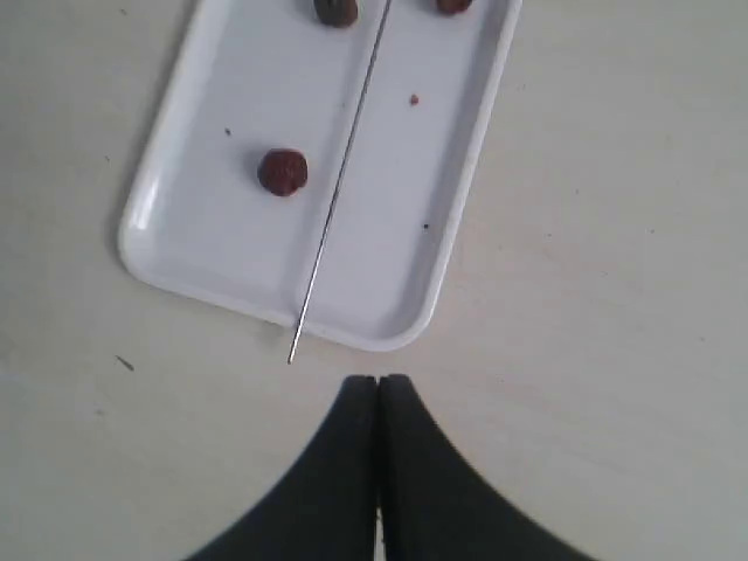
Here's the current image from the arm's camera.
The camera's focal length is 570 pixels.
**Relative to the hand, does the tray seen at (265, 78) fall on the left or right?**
For the tray seen at (265, 78), it's left.

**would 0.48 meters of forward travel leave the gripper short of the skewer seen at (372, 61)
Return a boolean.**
False

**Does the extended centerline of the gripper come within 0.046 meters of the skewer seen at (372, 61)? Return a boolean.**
False

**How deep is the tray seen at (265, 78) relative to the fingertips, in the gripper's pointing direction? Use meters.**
The tray seen at (265, 78) is 0.263 meters ahead.

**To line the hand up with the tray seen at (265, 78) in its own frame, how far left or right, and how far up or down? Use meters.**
Move 0.063 meters left and 0.053 meters up.

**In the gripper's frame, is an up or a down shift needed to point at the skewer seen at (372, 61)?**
Move up.

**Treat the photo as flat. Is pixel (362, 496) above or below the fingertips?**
In the photo, pixel (362, 496) is below the fingertips.

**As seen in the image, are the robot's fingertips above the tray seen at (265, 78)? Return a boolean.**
False.

